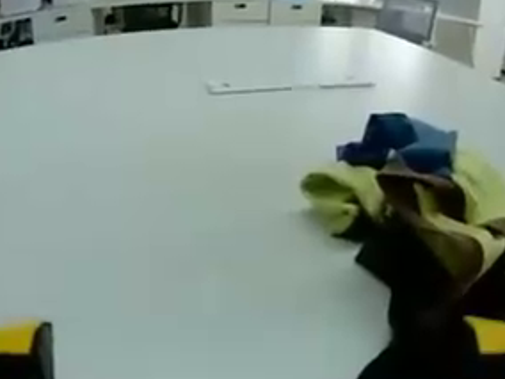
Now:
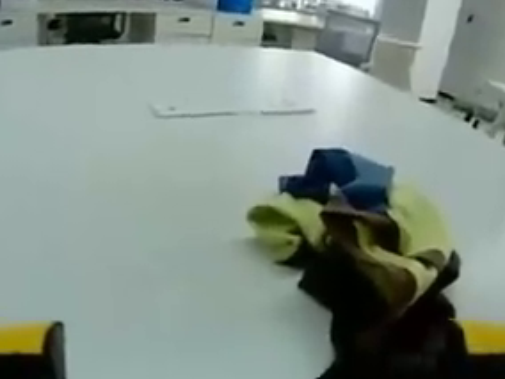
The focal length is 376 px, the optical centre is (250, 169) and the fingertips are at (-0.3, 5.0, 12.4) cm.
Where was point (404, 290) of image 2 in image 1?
[470, 262]
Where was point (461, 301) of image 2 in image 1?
out of view
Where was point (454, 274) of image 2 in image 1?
out of view
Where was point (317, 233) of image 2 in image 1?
[375, 202]
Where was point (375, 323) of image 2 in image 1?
[438, 301]
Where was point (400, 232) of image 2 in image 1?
[466, 198]
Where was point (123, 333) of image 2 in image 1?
[160, 314]
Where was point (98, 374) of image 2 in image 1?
[130, 359]
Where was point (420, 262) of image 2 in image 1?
[488, 231]
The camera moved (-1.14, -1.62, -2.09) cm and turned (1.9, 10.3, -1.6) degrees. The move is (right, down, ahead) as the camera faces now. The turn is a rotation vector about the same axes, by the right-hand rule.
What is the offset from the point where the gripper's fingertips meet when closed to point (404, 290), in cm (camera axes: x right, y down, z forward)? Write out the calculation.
Same point in image 1: (470, 262)
Lens distortion: too large to triangulate
Depth by eye ≈ 21.7 cm
Right of the camera ≈ 9.9 cm
Down from the camera ≈ 7.8 cm
Offset = (right, down, depth) - fingertips = (9.9, 7.8, 21.7) - (-0.3, 5.0, 12.4) = (10.2, 2.8, 9.3) cm
Is that point where the fingertips would close? no
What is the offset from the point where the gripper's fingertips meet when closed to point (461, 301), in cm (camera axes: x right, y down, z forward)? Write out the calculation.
Same point in image 1: out of view, so can't triangulate
Depth by eye ≈ 28.4 cm
Right of the camera ≈ 19.0 cm
Down from the camera ≈ 11.9 cm
Offset = (right, down, depth) - fingertips = (19.0, 11.9, 28.4) - (-0.3, 5.0, 12.4) = (19.3, 6.9, 16.0) cm
Is that point where the fingertips would close? no
